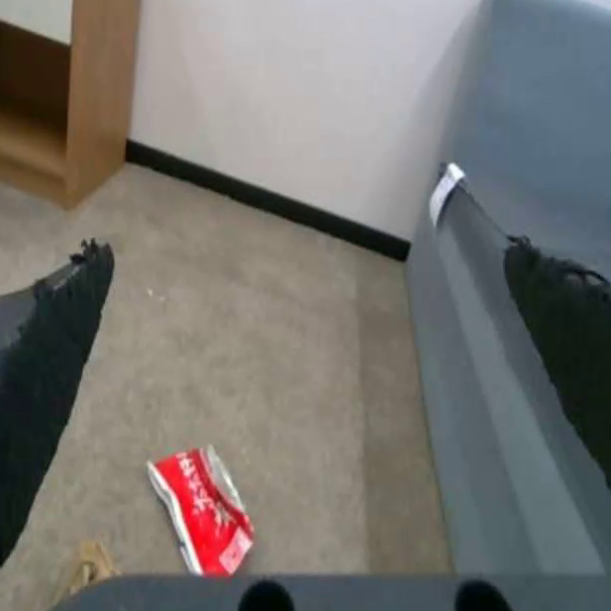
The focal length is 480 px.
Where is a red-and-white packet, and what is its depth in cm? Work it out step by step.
Position in the image: (190, 480)
Endpoints: (173, 525), (239, 497)
Size in the image = √((239 - 173)² + (525 - 497)²) = 72 px
Real size ≈ 8.5 cm
Depth = focal length × real size / size in the image = 480 × 8.5 / 72 = 56.7 cm
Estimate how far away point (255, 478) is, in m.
0.684
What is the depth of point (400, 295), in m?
1.220
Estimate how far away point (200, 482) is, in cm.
62.9
